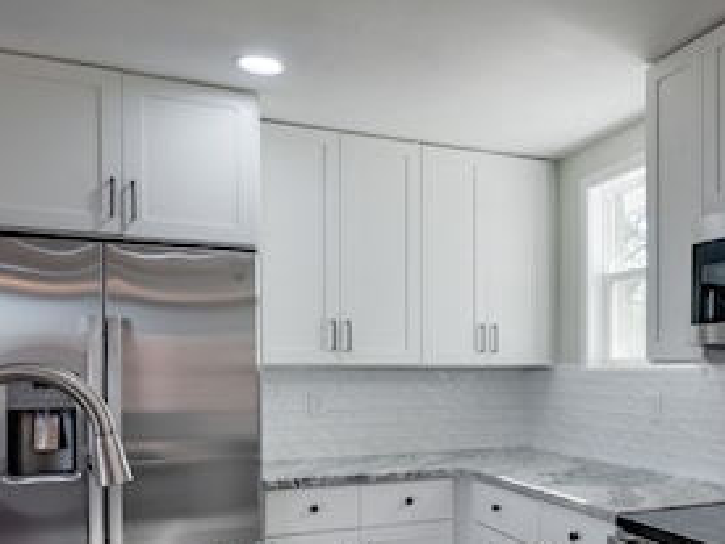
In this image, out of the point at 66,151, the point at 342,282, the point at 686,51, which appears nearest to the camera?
the point at 686,51

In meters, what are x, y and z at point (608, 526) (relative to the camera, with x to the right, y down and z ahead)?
(0.75, 0.78, 2.31)

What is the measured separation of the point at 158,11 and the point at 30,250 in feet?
3.07

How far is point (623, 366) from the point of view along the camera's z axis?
3301 mm

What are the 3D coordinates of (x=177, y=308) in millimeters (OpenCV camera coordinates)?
(-639, 144, 3035)

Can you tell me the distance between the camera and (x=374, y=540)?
3.23 metres

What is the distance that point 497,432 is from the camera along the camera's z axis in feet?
13.0

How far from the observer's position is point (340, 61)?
2848 millimetres

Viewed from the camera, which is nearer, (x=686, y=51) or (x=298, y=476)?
(x=686, y=51)

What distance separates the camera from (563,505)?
256 cm

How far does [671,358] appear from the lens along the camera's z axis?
2529 millimetres

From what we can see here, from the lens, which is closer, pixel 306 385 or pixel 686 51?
pixel 686 51

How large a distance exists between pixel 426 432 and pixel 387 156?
1320mm

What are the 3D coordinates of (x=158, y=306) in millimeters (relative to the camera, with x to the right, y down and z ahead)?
(-696, 133, 3015)

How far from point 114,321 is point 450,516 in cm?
153

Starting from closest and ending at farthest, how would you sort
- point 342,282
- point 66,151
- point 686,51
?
point 686,51 → point 66,151 → point 342,282

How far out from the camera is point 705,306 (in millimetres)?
2257

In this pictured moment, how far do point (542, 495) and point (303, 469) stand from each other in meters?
1.14

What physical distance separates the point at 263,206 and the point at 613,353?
1645 millimetres

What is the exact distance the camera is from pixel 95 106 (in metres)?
3.01

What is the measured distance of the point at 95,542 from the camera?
2861mm

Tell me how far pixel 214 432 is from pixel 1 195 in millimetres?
1037

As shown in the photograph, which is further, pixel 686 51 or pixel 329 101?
pixel 329 101
